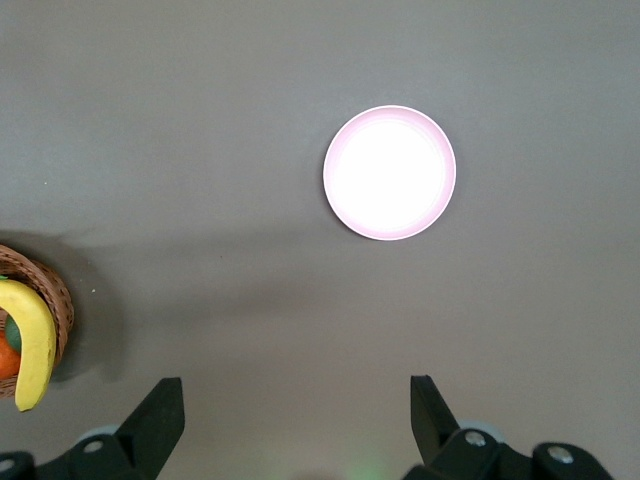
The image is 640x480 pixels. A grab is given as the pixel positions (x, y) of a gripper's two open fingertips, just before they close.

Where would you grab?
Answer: [[380, 244], [385, 203]]

